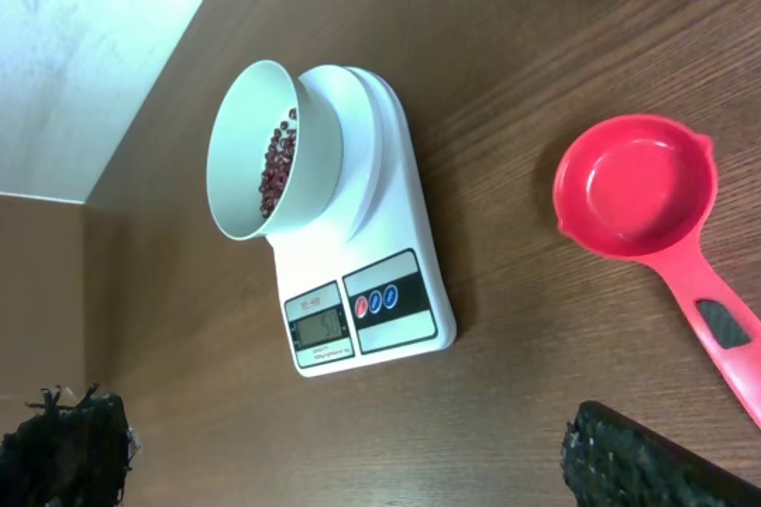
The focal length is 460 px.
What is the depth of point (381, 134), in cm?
29.5
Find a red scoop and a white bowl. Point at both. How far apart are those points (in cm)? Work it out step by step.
Red scoop: pixel (634, 190), depth ≈ 19.6 cm
White bowl: pixel (265, 93), depth ≈ 33.5 cm
Difference in the image plane ≈ 20.7 cm
Depth difference = 33.5 - 19.6 = 13.9 cm
Distance = √(difference in the image plane² + depth difference²) = √(20.7² + 13.9²) = 24.9 cm
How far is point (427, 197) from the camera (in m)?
0.302
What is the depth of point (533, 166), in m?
0.249
